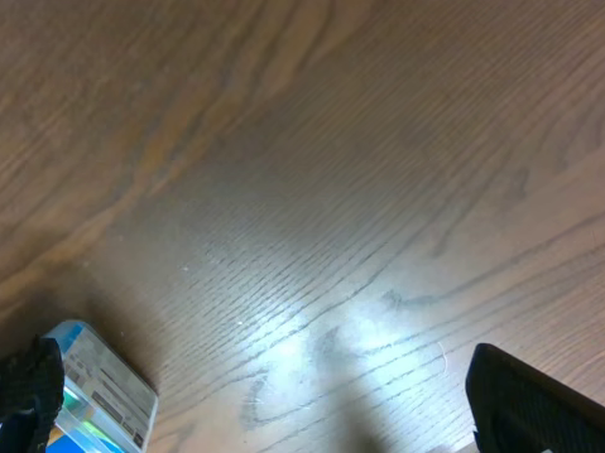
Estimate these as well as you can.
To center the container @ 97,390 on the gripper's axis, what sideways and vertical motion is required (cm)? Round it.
Left 13 cm, then down 17 cm
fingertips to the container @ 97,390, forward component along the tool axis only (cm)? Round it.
15 cm
